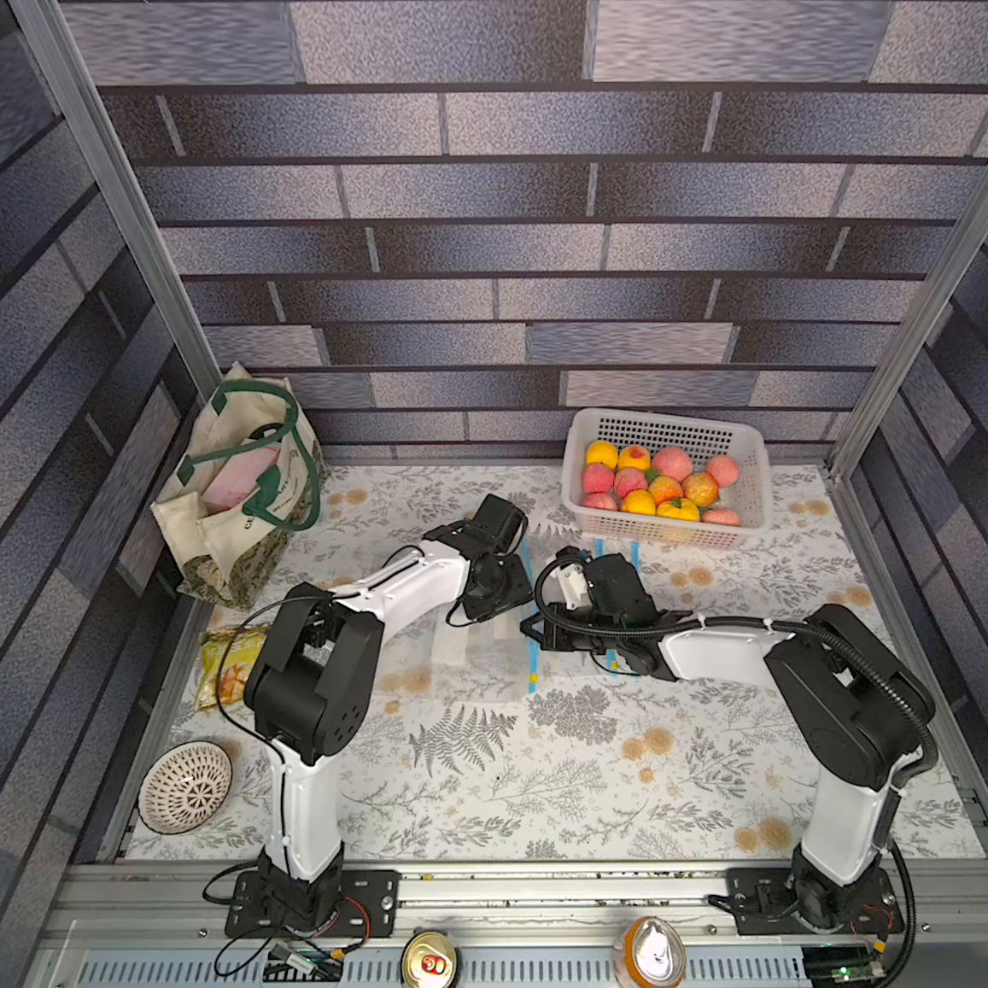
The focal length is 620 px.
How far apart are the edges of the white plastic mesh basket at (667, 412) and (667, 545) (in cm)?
27.2
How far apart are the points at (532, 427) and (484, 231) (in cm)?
39.1
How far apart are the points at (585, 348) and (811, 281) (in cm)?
37.3
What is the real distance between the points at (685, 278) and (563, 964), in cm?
96.5
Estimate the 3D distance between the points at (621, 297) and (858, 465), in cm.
61.6
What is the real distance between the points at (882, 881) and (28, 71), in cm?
140.4
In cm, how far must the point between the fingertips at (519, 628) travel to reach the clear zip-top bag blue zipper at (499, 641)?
6.2
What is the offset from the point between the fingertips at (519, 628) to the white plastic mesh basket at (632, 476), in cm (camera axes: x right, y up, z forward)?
20.7, 24.1, 19.5
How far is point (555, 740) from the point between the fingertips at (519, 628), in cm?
16.8
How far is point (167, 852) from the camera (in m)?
0.795
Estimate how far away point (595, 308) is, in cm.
103.2
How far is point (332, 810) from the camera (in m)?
0.629
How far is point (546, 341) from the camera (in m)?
1.070
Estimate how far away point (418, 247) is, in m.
0.942
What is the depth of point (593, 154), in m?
0.845
